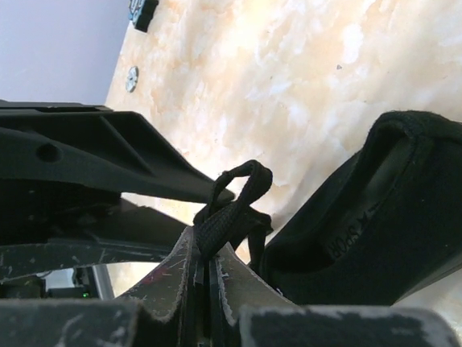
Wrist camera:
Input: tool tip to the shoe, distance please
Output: approx. 80 millimetres
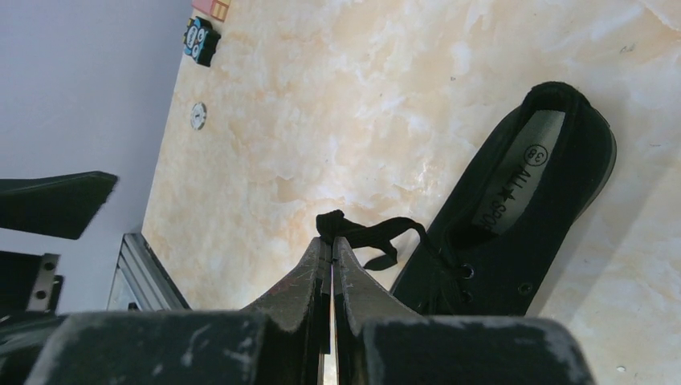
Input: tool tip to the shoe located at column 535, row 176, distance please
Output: approx. 109 millimetres
